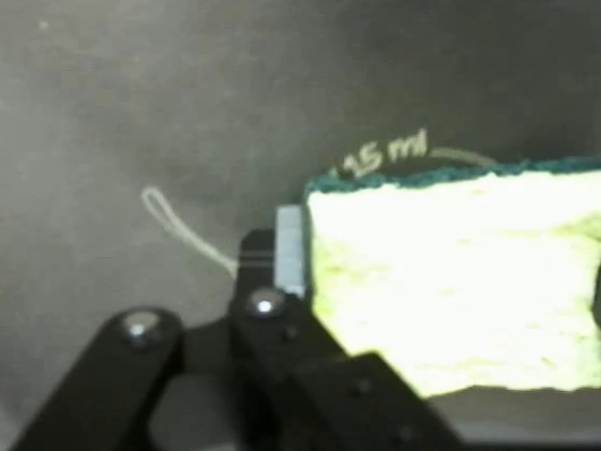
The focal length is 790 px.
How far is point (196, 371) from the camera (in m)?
0.12
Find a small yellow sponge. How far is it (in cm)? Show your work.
Location: (462, 274)
Endpoints: (467, 178), (475, 387)
Apparent span = sqrt((475 - 467)^2 + (387 - 178)^2) = 209 px
Actual span ≈ 4.4 cm
Depth = focal length * actual span / apparent span = 790 * 4.4 / 209 = 16.6 cm
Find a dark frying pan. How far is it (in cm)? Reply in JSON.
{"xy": [98, 103], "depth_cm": 16.5}
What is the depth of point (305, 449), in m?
0.10
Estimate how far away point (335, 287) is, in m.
0.16
